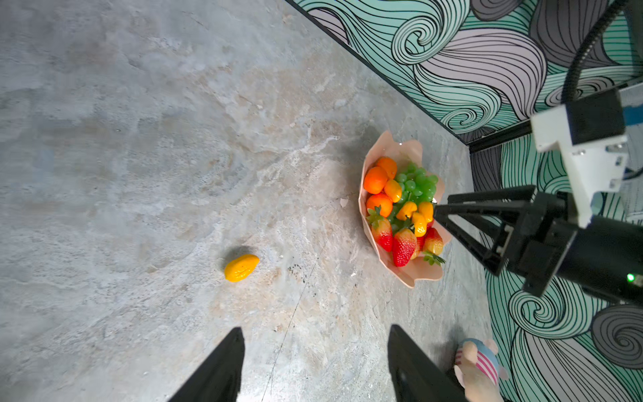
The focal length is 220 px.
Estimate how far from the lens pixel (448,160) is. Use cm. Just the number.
65.7

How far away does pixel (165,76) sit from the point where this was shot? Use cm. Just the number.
25.8

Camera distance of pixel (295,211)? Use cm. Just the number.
32.5

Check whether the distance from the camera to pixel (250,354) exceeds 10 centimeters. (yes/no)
Yes

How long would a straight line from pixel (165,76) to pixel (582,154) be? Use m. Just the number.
0.398

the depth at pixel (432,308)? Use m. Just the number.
0.478

